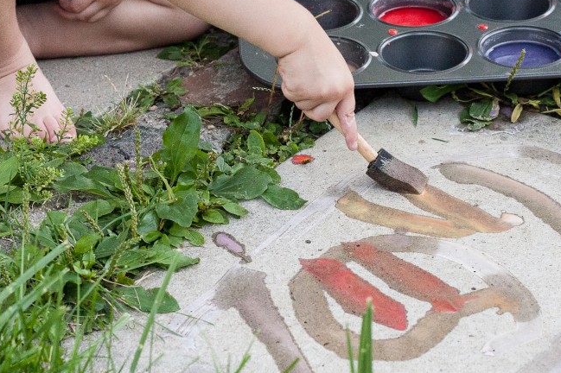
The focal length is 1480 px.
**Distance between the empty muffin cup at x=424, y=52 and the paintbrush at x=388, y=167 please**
6.7 inches

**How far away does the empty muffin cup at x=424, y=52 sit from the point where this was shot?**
46.4 inches

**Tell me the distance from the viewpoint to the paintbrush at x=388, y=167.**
40.8 inches

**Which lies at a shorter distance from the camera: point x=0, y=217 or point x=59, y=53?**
point x=0, y=217

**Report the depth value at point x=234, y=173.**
40.8 inches

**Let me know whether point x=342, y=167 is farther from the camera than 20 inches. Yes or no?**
yes

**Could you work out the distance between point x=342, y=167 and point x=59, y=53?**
11.3 inches

